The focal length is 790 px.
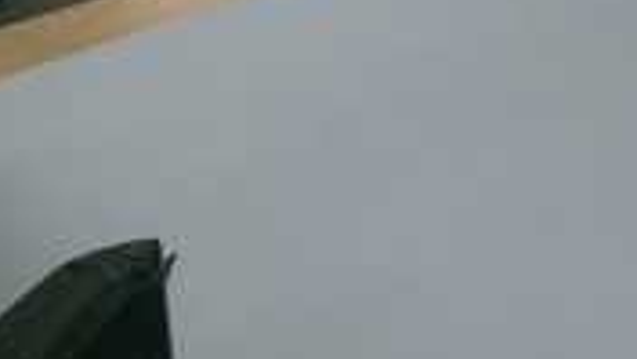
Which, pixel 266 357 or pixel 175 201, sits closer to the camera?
pixel 266 357

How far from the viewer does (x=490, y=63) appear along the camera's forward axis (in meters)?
0.41

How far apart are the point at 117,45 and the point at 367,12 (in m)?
0.14

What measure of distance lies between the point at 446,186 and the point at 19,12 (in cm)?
151.7

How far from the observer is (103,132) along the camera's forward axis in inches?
14.85

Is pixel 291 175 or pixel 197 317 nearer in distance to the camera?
pixel 197 317

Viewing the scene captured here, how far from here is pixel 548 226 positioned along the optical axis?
309mm

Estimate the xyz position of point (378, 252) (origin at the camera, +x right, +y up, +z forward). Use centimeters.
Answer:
(2.4, -2.8, 30.5)

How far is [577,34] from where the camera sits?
1.394ft

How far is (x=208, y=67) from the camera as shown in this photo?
16.46 inches

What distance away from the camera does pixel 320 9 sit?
461 millimetres

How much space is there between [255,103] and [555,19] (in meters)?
0.18

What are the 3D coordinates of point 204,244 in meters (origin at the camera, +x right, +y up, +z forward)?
(-0.044, -0.026, 0.315)

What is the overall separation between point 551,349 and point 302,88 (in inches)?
7.56

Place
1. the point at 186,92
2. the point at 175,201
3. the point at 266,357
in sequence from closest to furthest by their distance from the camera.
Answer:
the point at 266,357 < the point at 175,201 < the point at 186,92

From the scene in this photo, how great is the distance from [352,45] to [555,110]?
4.63 inches

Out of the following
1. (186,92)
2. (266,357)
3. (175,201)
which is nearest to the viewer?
(266,357)

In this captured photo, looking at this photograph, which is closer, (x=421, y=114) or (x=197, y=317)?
(x=197, y=317)

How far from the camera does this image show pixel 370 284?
11.49 inches

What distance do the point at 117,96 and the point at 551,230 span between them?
221mm

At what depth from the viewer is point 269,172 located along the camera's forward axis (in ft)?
1.14

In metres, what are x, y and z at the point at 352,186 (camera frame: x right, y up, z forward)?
(0.016, -0.003, 0.336)

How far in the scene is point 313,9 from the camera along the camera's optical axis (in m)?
0.46
